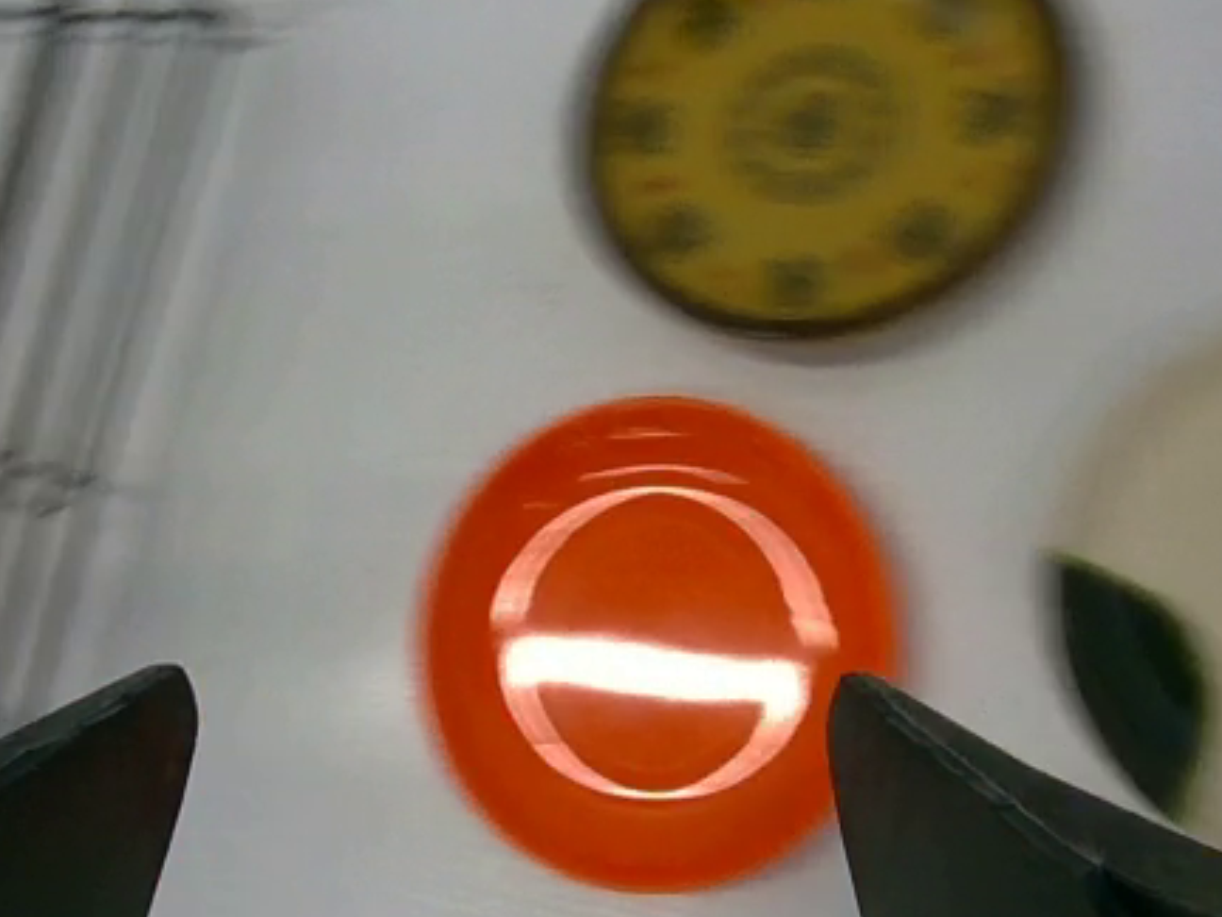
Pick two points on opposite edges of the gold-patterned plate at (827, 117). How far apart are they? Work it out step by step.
Actual span ≈ 15.1 cm
Opposite edges: (599, 225), (1047, 1)
Span in the image = √((1047 − 599)² + (225 − 1)²) = 501 px
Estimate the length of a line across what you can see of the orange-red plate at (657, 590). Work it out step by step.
Actual span ≈ 14.9 cm
Opposite edges: (548, 860), (762, 423)
Span in the image = √((762 − 548)² + (860 − 423)²) = 487 px
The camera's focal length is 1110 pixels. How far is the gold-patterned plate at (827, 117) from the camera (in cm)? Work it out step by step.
Distance = focal length × actual span / span in the image = 1110 × 15.1 / 501 = 33.5 cm
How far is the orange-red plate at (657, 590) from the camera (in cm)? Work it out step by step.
Distance = focal length × actual span / span in the image = 1110 × 14.9 / 487 = 34.0 cm
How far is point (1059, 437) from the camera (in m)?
0.32
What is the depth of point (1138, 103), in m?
0.33
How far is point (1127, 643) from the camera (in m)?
0.29
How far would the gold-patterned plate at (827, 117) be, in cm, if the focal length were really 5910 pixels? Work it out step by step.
Distance = focal length × actual span / span in the image = 5910 × 15.1 / 501 = 178.1 cm
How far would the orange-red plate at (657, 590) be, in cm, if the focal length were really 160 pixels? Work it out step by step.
Distance = focal length × actual span / span in the image = 160 × 14.9 / 487 = 4.9 cm
